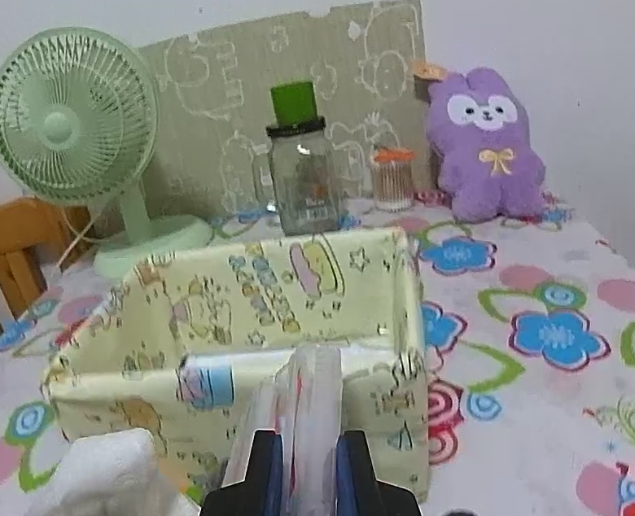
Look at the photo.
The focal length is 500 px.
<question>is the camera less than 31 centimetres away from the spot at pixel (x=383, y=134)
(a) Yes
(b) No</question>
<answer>b</answer>
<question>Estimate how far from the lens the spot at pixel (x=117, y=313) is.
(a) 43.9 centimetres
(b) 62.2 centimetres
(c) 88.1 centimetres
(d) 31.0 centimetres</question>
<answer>d</answer>
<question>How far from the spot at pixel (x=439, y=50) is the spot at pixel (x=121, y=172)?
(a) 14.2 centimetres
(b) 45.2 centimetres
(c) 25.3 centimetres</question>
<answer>b</answer>
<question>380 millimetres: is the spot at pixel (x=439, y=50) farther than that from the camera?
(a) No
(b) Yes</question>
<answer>b</answer>
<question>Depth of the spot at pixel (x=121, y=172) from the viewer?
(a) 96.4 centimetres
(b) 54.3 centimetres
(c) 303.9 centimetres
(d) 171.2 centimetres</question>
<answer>b</answer>
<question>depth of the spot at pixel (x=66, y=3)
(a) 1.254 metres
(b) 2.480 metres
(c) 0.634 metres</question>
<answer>c</answer>
